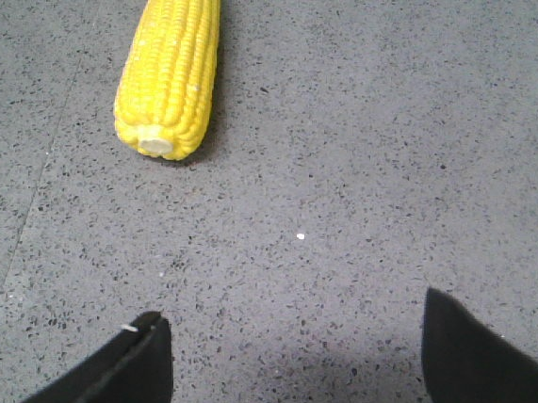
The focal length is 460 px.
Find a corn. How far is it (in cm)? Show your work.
Pixel: (163, 103)
Edge pixels: (122, 71), (213, 82)
Span in the image = √((213 − 122)² + (82 − 71)²) = 92 px
Physical span ≈ 5.0 cm
Depth = focal length × physical span / span in the image = 460 × 5.0 / 92 = 25.0 cm
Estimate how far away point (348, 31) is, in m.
0.344
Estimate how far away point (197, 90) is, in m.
0.257
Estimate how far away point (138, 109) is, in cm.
24.3
